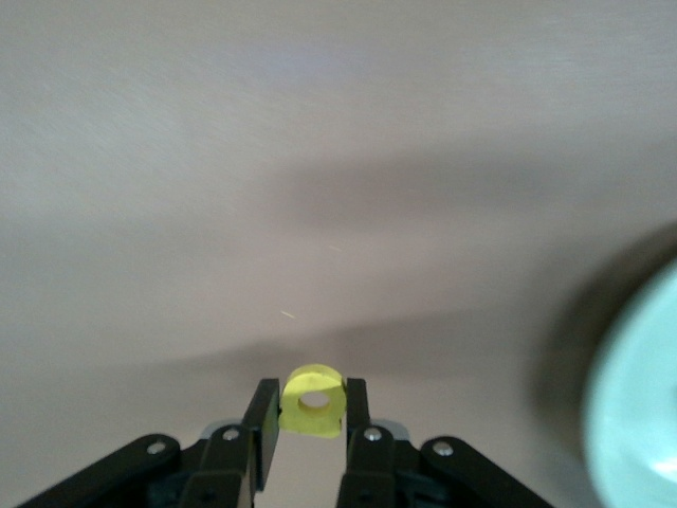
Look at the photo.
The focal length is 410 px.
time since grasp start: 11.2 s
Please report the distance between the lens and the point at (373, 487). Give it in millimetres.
90 millimetres
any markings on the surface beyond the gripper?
A couple of tiny pale flecks, plus soft shadows
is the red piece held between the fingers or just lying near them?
It's between the fingers, but it's yellow, not red.
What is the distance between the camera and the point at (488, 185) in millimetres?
188 millimetres
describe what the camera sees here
A black two-finger gripper has a small yellow piece with a hole between its fingertips, over a plain greyish surface with a blurry light blue rounded object at the right edge.
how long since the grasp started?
11.2 s
